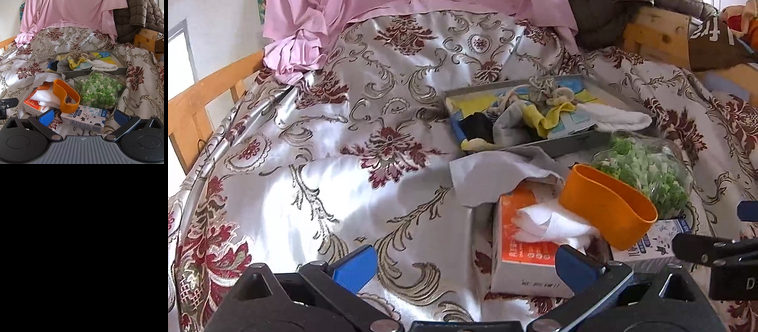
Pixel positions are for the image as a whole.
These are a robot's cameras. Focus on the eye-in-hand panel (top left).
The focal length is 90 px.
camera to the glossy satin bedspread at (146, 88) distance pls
25.7 cm
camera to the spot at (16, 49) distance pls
50.4 cm
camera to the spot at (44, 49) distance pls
57.7 cm
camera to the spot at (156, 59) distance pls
33.5 cm
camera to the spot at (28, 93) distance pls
29.0 cm
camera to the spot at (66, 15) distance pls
83.1 cm
